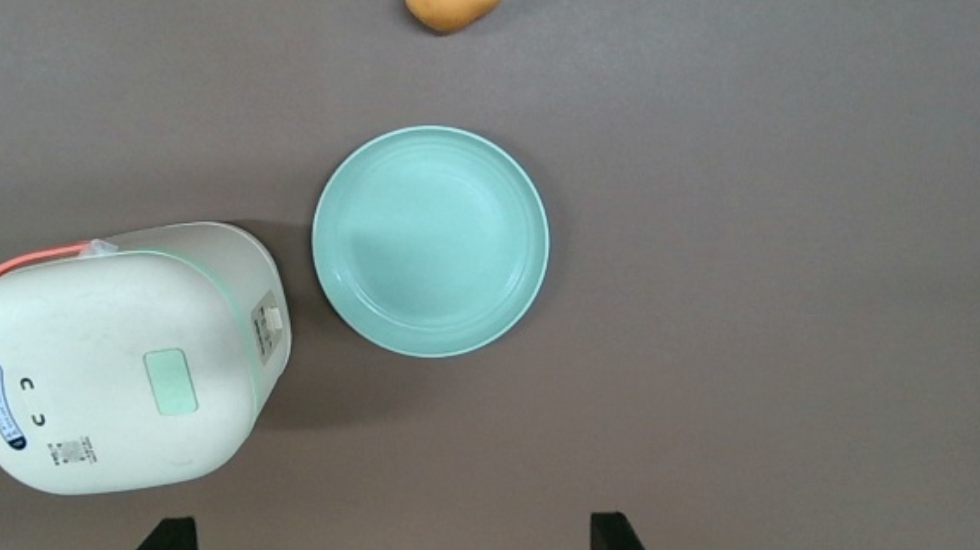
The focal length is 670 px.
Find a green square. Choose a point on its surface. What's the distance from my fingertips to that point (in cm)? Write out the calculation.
Where the fingertips would meet: pixel (401, 507), depth ≈ 15.5 cm
Green square: pixel (169, 373), depth ≈ 41.9 cm
Ahead = object depth - fingertip depth = 41.9 - 15.5 = 26.4 cm
Right of the fingertips ≈ -16.4 cm
Down from the fingertips ≈ 0.7 cm
Straight-line distance = √(ahead² + right² + down²) = √(26.4² + (-16.4)² + 0.7²) = 31.1 cm
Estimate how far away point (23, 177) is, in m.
0.575
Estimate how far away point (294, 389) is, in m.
0.621
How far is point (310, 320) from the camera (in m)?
0.603
